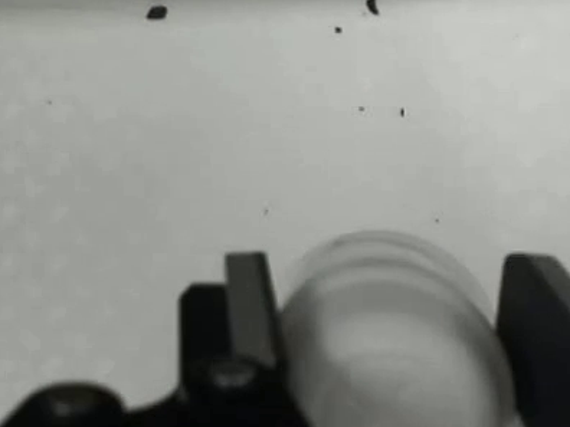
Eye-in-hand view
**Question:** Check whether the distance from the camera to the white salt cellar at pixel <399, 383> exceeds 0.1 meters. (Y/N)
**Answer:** Y

